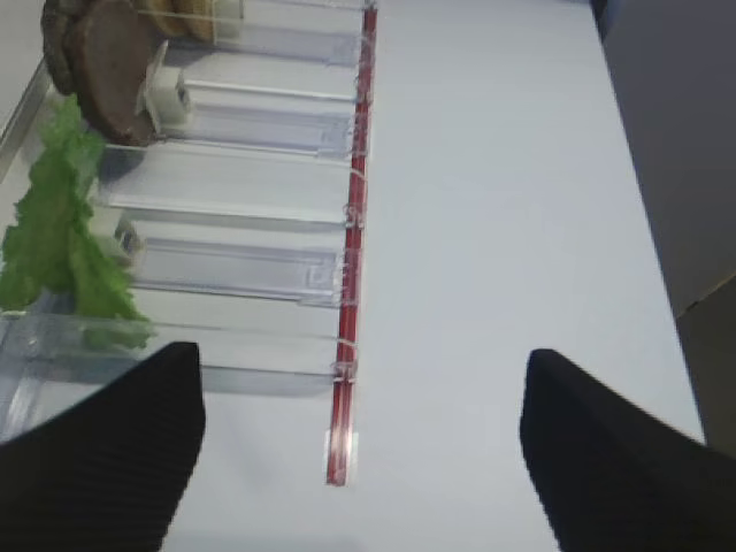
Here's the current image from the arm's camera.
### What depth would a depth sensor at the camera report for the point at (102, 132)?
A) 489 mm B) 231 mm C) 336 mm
C) 336 mm

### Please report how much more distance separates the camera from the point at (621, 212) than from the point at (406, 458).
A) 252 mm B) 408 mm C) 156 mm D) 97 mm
D) 97 mm

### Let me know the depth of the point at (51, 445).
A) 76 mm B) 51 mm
A) 76 mm

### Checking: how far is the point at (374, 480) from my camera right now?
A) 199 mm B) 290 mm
B) 290 mm

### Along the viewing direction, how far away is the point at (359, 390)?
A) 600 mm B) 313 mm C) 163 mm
B) 313 mm

